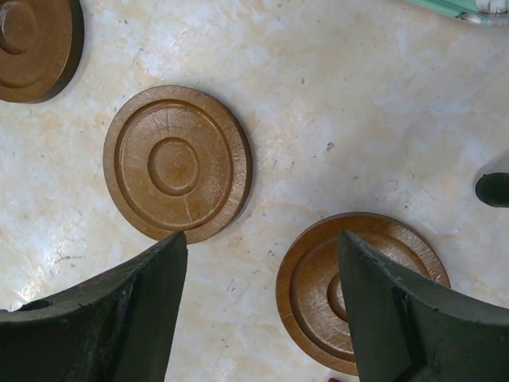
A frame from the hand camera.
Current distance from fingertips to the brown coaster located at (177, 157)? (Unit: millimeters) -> My estimate: 119 mm.
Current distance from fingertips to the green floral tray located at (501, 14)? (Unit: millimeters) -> My estimate: 172 mm.
